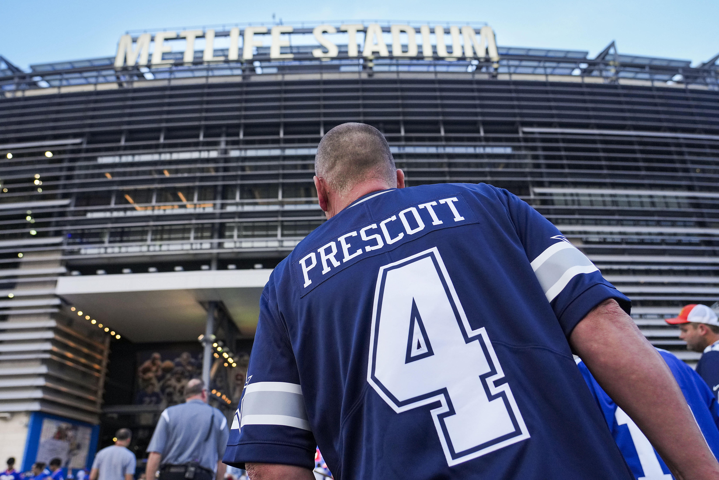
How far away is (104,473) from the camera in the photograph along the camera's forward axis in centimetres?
541

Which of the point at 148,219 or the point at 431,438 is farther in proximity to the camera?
the point at 148,219

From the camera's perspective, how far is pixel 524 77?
1697 centimetres

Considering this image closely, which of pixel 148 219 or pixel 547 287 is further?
pixel 148 219

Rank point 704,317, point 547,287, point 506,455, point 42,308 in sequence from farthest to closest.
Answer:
point 42,308, point 704,317, point 547,287, point 506,455

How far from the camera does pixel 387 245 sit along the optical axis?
1.05 meters

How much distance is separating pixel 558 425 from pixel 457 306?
10.7 inches

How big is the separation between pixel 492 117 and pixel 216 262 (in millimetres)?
10477

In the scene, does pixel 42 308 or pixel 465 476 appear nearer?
pixel 465 476

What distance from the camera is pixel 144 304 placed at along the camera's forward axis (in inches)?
577

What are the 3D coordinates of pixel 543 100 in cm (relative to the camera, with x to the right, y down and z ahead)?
(657, -496, 1619)

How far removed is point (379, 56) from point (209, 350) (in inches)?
453

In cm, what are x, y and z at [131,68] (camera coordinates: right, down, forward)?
(-799, -601, 1596)

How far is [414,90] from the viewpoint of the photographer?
1606 centimetres

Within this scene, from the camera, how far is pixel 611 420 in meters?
1.99

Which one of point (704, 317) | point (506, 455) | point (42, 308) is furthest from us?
point (42, 308)

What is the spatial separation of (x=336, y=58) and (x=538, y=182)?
823 centimetres

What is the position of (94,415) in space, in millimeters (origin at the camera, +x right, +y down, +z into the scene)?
(-9509, 6287, 16312)

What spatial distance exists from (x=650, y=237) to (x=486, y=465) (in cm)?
1607

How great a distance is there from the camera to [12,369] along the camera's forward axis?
1293 cm

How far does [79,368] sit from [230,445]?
57.0ft

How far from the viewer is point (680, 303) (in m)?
13.6

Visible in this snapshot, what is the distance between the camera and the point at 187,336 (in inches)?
705
